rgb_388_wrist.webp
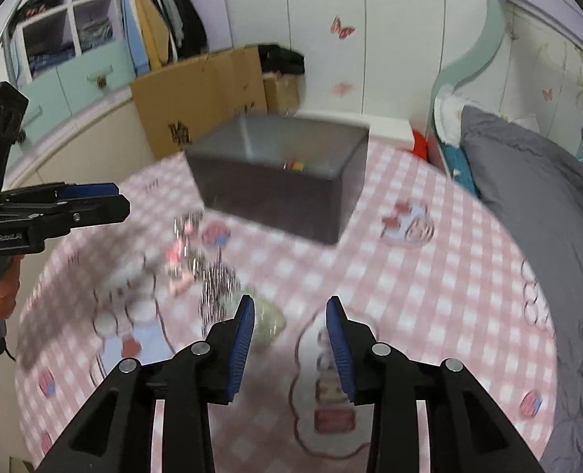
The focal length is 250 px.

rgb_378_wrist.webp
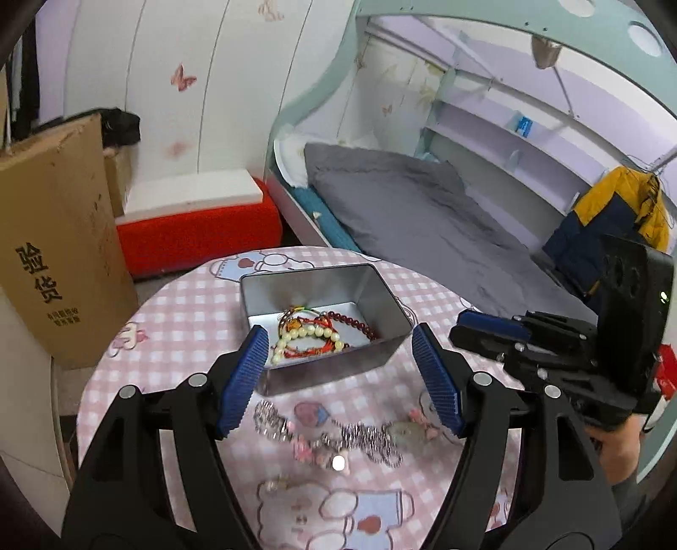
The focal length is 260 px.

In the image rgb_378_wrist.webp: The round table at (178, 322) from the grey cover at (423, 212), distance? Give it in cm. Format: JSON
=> {"estimate_cm": 103.7}
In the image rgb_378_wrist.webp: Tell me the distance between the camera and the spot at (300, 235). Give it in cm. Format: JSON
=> {"estimate_cm": 109.6}
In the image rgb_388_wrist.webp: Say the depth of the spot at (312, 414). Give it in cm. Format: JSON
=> {"estimate_cm": 11.2}
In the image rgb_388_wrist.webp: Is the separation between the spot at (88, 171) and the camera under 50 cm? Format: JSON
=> {"estimate": false}
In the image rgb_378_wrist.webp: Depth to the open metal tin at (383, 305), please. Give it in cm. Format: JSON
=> {"estimate_cm": 26.6}
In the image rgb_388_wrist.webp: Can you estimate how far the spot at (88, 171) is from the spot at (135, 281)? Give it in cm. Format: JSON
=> {"estimate_cm": 83.4}
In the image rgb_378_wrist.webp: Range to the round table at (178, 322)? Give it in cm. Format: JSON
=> {"estimate_cm": 23.2}
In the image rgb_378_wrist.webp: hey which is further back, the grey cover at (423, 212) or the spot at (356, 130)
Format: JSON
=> {"estimate": "spot at (356, 130)"}
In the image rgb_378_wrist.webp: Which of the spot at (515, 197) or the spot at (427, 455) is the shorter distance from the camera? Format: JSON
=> {"estimate": "spot at (427, 455)"}
